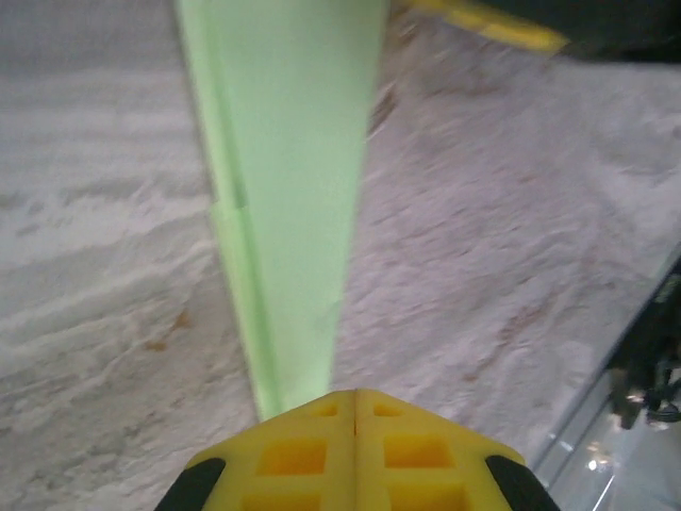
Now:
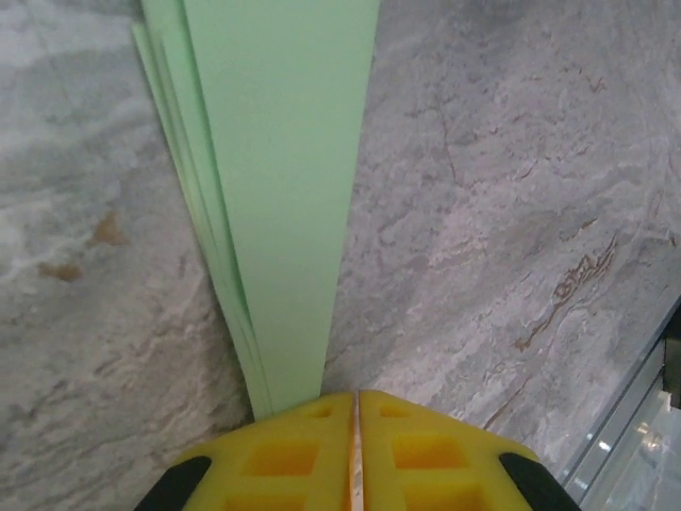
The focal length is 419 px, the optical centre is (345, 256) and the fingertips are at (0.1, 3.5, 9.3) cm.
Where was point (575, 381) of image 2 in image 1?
[520, 407]
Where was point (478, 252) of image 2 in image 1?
[429, 312]
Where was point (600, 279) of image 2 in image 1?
[540, 323]
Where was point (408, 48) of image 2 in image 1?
[373, 180]
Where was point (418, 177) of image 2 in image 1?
[382, 263]
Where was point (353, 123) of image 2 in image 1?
[334, 235]
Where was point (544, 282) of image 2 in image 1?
[487, 329]
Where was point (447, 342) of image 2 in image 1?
[406, 379]
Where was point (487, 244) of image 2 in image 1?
[437, 305]
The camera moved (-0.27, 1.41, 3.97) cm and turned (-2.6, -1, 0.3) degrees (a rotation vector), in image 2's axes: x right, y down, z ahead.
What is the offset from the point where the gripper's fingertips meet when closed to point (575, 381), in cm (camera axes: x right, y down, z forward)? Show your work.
Same point in image 1: (520, 407)
Lens distortion: small
Corrected for the turn = (520, 407) rotated by (2.6, 1, -0.3) degrees = (527, 386)
Shift in x = 527 - 575 = -48 px
Pixels from centre = 527 - 345 = 182 px
Depth = (focal length * move right - pixels from centre * move ahead) / shift = (419 * (-0.27) - 182 * 3.97) / (-48) = (-113.13 - 722.54) / (-48) = -835.67 / (-48) = 17.4 cm
Right of the camera = (x - centre x) * depth / focal length = (575 - 345) * 17.4 / 419 = 9.6 cm
Down from the camera = (y - centre y) * depth / focal length = (381 - 256) * 17.4 / 419 = 5.2 cm
From the fingertips = (right, down, depth) - fingertips = (9.6, 5.2, 17.4) - (0.1, 3.5, 9.3) = (9.5, 1.7, 8.1) cm
Between the fingers? no
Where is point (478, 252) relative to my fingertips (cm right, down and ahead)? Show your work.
Same point in image 1: (429, 312)
Lens distortion: small
Corrected for the turn = (429, 312) rotated by (2.6, 1, -0.3) degrees = (436, 292)
Shift in x = 436 - 478 = -42 px
Pixels from centre = 436 - 345 = 91 px
Depth = (focal length * move right - pixels from centre * move ahead) / shift = (419 * (-0.27) - 91 * 3.97) / (-42) = (-113.13 - 361.27) / (-42) = -474.4 / (-42) = 11.3 cm
Right of the camera = (x - centre x) * depth / focal length = (478 - 345) * 11.3 / 419 = 3.6 cm
Down from the camera = (y - centre y) * depth / focal length = (252 - 256) * 11.3 / 419 = -0.1 cm
From the fingertips = (right, down, depth) - fingertips = (3.6, -0.1, 11.3) - (0.1, 3.5, 9.3) = (3.5, -3.6, 2.0) cm
Between the fingers? no
